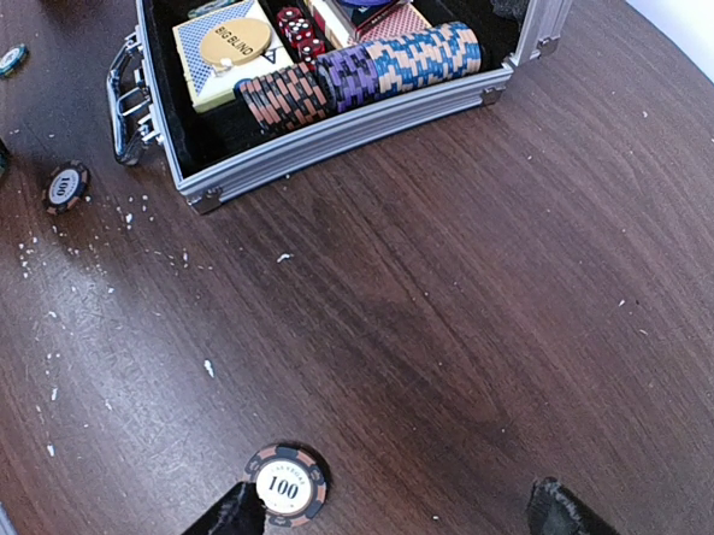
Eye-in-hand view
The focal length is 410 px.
Prompt: For alignment with the case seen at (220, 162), what lateral step should the arm take?
(A) left: 3 in
(B) right: 3 in
Response: A

Prompt: distance left right from fingers to the yellow disc?
(A) left: 4 in
(B) right: 4 in
Response: A

Prompt: Quick one: depth of the yellow disc?
(A) 15 in
(B) 51 in
(C) 8 in
(D) 28 in
Response: C

Prompt: In the direction the gripper is pointing, how far off is the case?
(A) 3 in
(B) 14 in
(C) 9 in
(D) 5 in
Response: D

